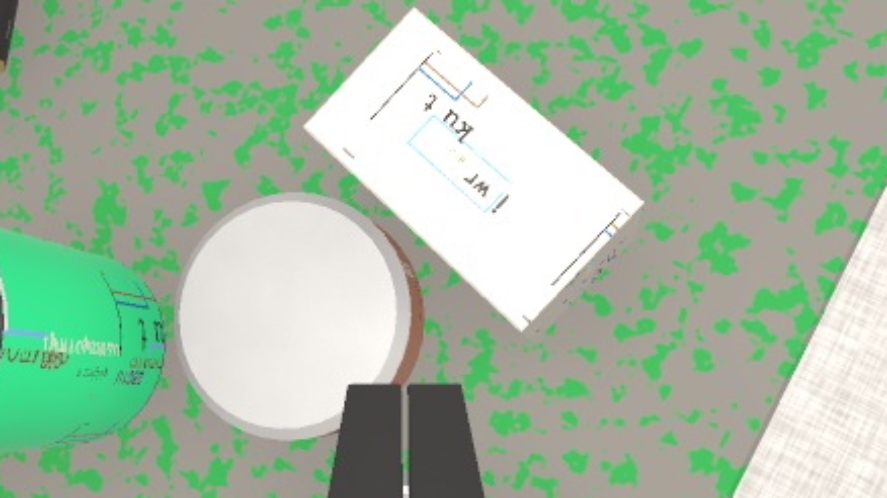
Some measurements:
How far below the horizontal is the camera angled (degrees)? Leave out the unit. 78
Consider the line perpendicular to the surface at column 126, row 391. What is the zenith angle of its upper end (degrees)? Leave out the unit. 90
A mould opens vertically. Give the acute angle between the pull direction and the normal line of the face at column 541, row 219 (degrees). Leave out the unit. 0
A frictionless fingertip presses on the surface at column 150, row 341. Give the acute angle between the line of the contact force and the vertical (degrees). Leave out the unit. 90
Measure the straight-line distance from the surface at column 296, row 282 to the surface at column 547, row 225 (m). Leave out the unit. 0.093
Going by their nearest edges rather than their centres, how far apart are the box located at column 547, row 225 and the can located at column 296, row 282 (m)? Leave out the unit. 0.007
